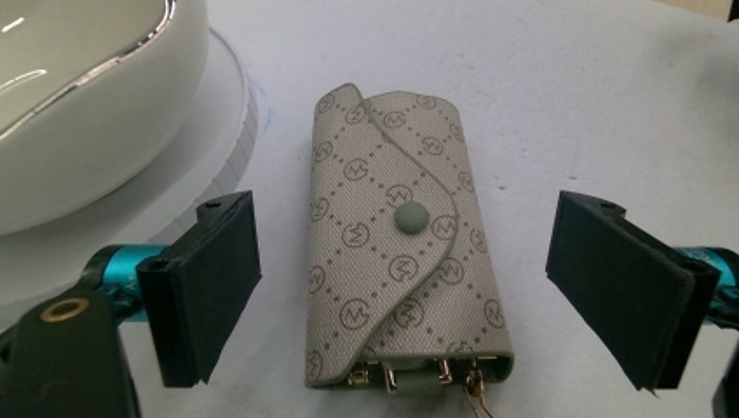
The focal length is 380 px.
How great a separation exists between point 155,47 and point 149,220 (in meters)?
0.061

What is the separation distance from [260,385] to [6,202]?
8.4 cm

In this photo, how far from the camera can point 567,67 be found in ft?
0.691

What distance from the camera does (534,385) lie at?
12.2cm

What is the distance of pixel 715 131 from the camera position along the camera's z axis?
18.9 cm

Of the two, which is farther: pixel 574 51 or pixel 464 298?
pixel 574 51

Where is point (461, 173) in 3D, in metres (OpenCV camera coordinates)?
(0.034, -0.013, 0.140)

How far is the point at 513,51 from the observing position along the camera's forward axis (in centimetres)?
21.5

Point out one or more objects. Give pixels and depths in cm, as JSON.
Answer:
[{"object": "key pouch", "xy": [401, 253], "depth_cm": 11.0}]

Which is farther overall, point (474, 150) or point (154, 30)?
point (474, 150)

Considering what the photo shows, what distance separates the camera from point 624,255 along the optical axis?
0.077m

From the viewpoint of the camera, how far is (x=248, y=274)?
3.76 inches

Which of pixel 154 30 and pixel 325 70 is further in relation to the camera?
pixel 325 70

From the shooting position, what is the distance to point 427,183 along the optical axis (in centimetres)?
12.2

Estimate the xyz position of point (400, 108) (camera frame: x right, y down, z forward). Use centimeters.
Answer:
(1.2, -3.9, 14.8)

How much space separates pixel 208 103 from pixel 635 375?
170 mm

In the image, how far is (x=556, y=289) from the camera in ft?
0.460

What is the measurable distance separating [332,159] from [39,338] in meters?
0.090
